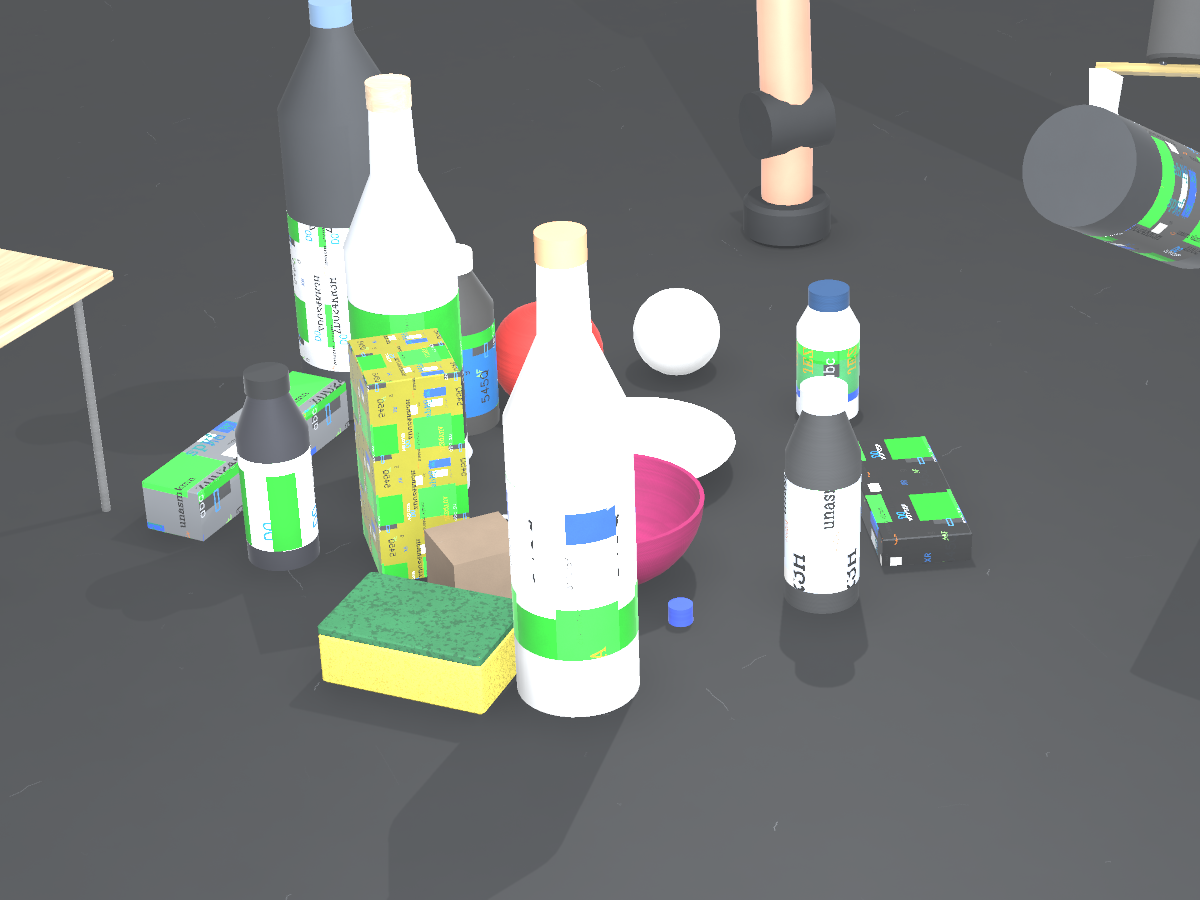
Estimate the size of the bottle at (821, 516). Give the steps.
True size: about 15.7 cm
Opposite edges: (820, 613), (824, 376)
Size in pixels = sqrt((824 - 820)^2 + (613 - 376)^2) = 237 px
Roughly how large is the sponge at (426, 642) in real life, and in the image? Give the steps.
True size: about 12.2 cm
Opposite edges: (321, 622), (515, 660)
Size in pixels = sqrt((515 - 321)^2 + (660 - 622)^2) = 198 px
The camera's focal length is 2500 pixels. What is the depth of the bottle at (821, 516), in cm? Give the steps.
Distance = focal length * true size / size in pixels = 2500 * 15.7 / 237 = 165.6 cm
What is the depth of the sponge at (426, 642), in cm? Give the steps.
Distance = focal length * true size / size in pixels = 2500 * 12.2 / 198 = 154.0 cm
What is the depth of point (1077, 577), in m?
1.638
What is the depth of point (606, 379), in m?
1.434
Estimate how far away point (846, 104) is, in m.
2.454
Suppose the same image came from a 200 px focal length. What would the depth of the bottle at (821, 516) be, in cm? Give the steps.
Distance = focal length * true size / size in pixels = 200 * 15.7 / 237 = 13.2 cm
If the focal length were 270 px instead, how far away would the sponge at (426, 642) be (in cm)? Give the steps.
Distance = focal length * true size / size in pixels = 270 * 12.2 / 198 = 16.6 cm
